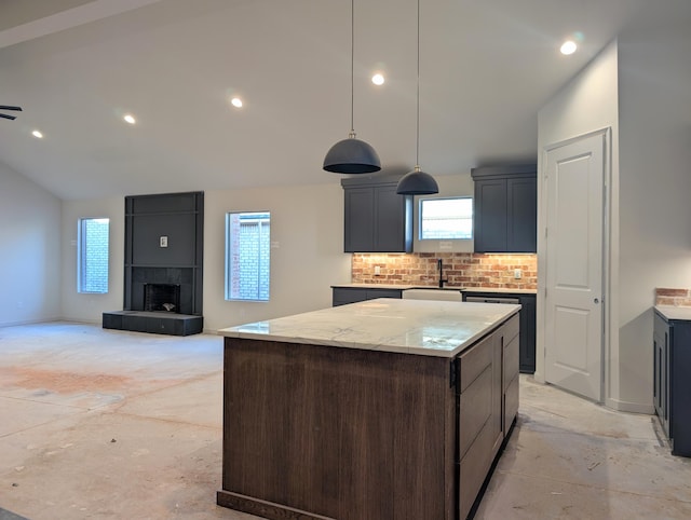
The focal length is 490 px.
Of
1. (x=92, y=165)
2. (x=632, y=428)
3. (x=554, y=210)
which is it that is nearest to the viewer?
(x=632, y=428)

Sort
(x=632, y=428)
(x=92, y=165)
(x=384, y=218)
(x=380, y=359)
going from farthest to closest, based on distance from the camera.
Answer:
(x=92, y=165) → (x=384, y=218) → (x=632, y=428) → (x=380, y=359)

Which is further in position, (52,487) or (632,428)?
(632,428)

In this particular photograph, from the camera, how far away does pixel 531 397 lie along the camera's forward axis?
4.69 meters

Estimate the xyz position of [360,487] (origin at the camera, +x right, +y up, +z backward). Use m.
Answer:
(0.07, -1.02, -2.19)

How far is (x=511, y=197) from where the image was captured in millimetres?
6027

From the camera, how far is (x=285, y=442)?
236 centimetres

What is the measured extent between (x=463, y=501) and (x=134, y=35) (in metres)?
5.51

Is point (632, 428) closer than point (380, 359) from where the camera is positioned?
No

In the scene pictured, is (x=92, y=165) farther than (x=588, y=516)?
Yes

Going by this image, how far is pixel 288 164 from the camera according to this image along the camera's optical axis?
737cm

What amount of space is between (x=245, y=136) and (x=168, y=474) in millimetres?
4985

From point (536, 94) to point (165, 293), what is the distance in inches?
286

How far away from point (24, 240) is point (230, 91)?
6.32m

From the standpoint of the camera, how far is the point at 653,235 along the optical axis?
4.11 metres

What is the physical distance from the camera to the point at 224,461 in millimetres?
2520

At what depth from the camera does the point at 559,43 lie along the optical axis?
4.37 metres

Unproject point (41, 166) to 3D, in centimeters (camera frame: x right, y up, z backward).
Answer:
(-571, 175, -916)

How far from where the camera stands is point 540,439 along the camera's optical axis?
11.7 feet

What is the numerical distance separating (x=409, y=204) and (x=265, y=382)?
4.82 m

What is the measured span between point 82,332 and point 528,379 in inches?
290

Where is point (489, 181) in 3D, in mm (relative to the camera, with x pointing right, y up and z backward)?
(1819, 988, -6156)

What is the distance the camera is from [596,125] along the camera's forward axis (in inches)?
175
